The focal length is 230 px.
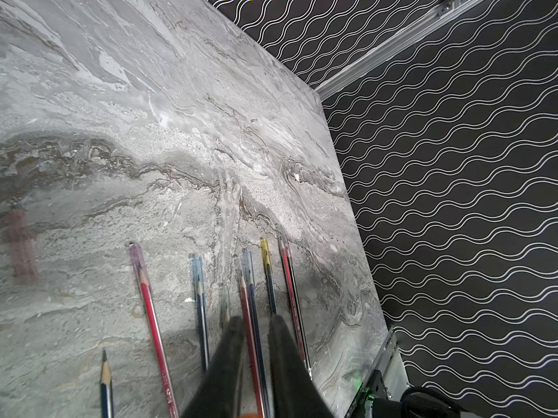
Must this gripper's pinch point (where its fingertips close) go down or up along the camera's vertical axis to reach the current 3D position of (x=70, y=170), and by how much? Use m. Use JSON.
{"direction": "up", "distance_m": 0.076}

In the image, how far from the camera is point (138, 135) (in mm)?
229

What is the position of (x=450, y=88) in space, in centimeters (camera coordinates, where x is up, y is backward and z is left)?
(28.9, -62.7, -43.4)

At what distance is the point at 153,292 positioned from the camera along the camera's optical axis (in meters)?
0.206

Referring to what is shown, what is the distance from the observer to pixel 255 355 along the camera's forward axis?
283 millimetres

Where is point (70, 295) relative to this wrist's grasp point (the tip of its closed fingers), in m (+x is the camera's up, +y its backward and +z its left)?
(-0.013, -0.061, 0.142)

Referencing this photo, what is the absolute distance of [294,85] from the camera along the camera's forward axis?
0.622 metres

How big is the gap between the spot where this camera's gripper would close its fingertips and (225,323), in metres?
0.185

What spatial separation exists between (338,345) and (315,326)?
0.253 ft

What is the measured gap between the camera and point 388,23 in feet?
2.082

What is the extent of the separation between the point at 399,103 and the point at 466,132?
177 mm

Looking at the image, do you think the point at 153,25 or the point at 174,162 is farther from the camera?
the point at 153,25

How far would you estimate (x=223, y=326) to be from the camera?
258 millimetres

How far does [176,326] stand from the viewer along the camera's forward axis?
216mm

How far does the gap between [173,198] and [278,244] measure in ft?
0.612

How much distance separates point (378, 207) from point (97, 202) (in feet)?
2.293

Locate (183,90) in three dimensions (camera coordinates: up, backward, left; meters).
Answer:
(0.150, -0.297, 0.129)

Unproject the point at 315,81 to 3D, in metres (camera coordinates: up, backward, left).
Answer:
(0.398, -0.772, -0.116)

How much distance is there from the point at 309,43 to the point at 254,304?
0.628 meters

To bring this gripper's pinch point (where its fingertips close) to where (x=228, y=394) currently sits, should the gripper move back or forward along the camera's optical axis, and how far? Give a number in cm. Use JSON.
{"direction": "back", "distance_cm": 3.7}

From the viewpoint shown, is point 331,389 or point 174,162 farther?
point 331,389

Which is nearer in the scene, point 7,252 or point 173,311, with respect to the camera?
point 7,252

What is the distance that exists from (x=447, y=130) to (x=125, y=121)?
2.360 ft

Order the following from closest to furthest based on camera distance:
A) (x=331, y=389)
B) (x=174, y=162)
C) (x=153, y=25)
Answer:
(x=174, y=162)
(x=153, y=25)
(x=331, y=389)

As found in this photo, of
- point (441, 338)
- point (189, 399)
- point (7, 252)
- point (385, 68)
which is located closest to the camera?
point (7, 252)

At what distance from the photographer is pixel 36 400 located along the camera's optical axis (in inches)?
5.33

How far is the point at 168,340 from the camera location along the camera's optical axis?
20.7cm
